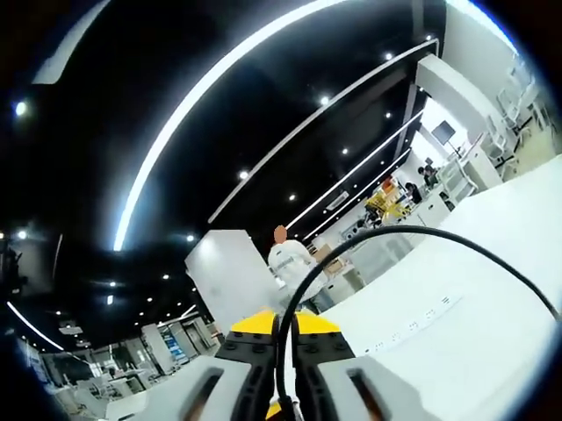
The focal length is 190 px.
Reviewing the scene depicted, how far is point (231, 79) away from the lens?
1.53m

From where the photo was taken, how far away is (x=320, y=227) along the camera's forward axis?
5321mm

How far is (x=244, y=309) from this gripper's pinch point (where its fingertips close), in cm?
290.8

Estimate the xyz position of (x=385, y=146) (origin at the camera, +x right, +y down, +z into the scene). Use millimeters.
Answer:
(2898, -2224, 4422)

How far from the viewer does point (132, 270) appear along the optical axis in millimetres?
2915

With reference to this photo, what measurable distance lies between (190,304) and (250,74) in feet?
19.17

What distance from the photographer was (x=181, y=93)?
1.34m

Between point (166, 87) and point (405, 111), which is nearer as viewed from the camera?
point (166, 87)

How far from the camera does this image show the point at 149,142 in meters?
1.55

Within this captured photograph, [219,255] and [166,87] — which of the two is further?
[219,255]

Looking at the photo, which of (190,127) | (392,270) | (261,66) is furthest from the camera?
(190,127)

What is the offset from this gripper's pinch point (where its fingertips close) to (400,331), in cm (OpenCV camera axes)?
(23.4, 17.1, 15.6)

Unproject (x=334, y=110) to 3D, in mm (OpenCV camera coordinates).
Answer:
(871, -1958, 2714)

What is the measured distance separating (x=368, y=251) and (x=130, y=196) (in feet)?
7.52

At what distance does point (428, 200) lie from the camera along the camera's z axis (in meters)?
1.74

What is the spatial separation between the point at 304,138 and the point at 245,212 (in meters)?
1.98

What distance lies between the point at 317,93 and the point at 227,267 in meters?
3.08

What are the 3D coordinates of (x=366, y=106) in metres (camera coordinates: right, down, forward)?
(1.668, -2.365, 2.931)

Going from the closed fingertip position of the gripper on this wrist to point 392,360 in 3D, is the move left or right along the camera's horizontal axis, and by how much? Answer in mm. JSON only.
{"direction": "right", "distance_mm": 180}

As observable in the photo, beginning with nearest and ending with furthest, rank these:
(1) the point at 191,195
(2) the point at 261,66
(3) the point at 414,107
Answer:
(2) the point at 261,66
(1) the point at 191,195
(3) the point at 414,107

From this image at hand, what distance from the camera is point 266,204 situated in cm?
415.1

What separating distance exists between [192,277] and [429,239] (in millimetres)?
3623

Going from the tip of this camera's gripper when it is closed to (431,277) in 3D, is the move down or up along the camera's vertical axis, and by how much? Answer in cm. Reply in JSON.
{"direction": "down", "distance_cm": 9.4}

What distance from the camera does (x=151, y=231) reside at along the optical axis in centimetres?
264.4

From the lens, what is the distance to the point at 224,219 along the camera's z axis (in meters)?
3.72

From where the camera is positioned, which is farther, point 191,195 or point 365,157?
point 365,157

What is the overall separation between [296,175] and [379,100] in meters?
2.56
